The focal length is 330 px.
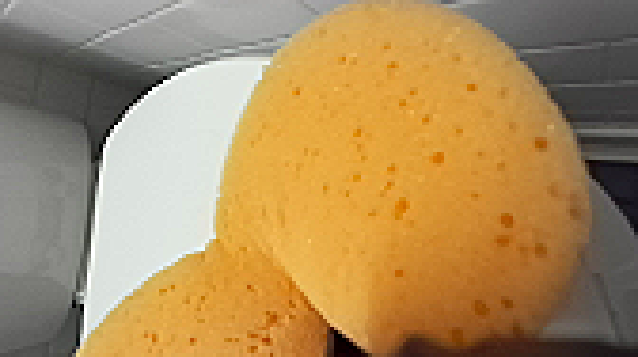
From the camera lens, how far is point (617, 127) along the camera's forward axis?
1.080 ft
